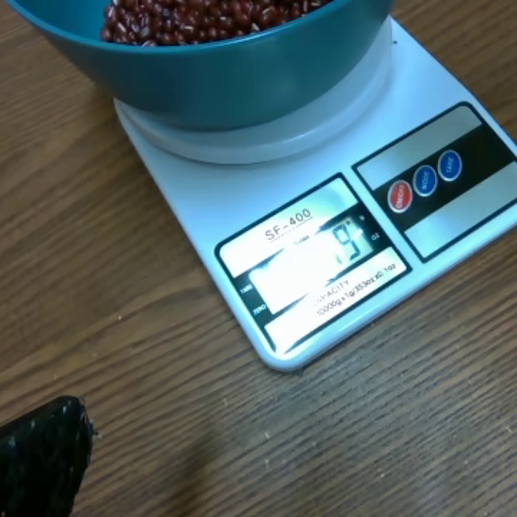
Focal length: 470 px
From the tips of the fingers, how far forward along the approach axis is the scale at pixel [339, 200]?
0.131 m forward.

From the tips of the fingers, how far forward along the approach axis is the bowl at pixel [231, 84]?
0.099 m forward.

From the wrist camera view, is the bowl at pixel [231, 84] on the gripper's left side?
yes

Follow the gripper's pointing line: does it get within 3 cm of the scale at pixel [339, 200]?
yes

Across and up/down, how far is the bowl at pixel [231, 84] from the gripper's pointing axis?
0.029 m left / 0.056 m up.

